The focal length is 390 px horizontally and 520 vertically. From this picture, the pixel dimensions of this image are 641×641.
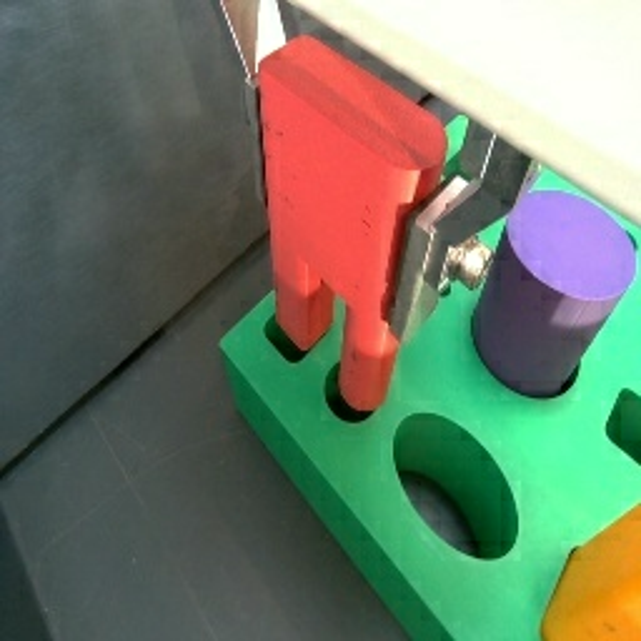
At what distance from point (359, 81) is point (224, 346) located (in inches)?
4.58

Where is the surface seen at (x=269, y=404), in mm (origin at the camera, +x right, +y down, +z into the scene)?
(-20, 28, 183)

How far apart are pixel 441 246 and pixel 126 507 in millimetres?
193

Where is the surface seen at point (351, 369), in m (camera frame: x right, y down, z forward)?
(0.016, 0.015, 0.167)

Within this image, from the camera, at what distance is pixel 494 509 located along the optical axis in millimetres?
175

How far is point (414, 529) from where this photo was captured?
154 mm

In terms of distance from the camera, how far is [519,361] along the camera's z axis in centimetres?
17.3

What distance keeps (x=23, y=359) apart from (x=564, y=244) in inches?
10.90

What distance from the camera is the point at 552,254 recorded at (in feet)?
0.506

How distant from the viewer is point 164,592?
0.190 m

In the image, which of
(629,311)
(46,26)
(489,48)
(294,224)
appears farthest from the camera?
(46,26)

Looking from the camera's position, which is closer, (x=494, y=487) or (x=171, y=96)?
(x=494, y=487)

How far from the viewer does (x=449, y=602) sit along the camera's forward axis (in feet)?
0.466

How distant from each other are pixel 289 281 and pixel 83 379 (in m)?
0.148

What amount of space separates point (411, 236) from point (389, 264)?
0.052 feet

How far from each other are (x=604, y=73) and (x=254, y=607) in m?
0.196

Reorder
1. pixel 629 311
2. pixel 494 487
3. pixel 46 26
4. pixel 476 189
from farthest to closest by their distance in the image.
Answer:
pixel 46 26 → pixel 629 311 → pixel 494 487 → pixel 476 189

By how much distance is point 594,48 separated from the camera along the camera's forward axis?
0.197ft

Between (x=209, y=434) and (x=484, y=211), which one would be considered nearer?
(x=484, y=211)

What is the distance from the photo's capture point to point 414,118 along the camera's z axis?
11.5 cm

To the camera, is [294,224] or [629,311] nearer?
[294,224]

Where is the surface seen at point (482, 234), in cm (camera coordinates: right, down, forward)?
(10.1, -4.0, 23.4)

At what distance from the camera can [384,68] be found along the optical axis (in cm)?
36.2
